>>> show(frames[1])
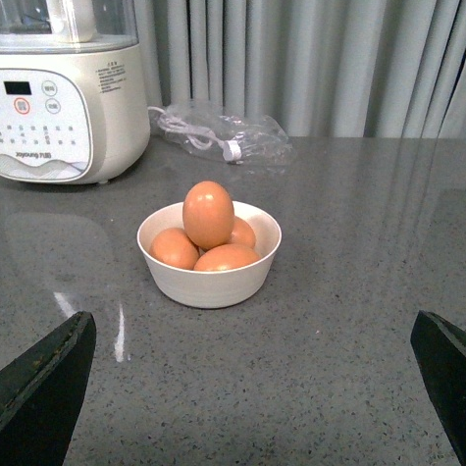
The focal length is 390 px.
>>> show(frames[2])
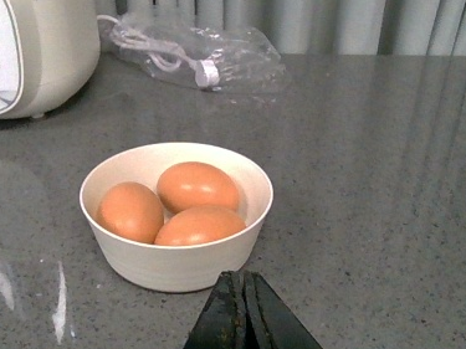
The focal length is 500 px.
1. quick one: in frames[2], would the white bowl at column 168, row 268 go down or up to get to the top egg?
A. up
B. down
A
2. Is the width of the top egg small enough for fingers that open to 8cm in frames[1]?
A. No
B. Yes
B
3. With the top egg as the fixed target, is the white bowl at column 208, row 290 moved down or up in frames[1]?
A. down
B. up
B
